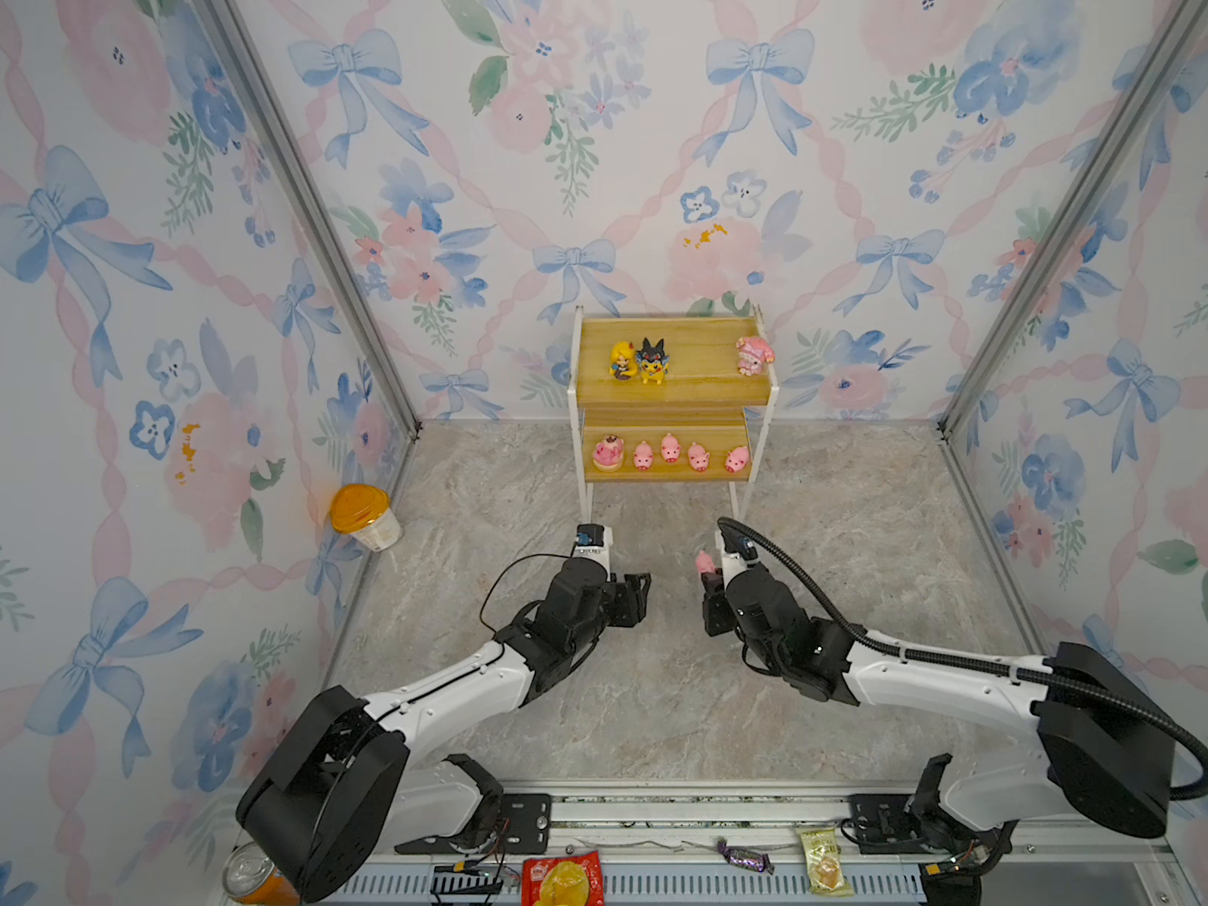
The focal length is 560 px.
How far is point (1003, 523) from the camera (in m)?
1.095
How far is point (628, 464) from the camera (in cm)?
94.6
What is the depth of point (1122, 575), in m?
0.818
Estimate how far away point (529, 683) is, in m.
0.603
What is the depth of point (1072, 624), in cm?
91.6
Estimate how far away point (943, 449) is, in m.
1.220
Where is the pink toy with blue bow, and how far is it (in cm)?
(754, 352), 78.8 cm
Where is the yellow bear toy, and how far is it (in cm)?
(624, 361), 80.2 cm
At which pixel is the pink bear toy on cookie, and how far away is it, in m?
(608, 453), 0.927 m
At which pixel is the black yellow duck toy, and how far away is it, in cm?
(653, 361), 77.9 cm
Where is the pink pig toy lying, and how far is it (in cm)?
(698, 459), 93.0 cm
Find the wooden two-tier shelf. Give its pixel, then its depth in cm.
(682, 399), 80.3 cm
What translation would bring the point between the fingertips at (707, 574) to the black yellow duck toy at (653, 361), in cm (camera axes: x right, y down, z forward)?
-8.2, -30.7, -6.8
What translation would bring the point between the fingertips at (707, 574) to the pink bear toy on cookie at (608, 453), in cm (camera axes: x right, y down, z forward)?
-15.4, -18.7, 8.0
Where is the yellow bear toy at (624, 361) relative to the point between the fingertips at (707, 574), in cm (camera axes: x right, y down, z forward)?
-12.3, -31.2, -4.5
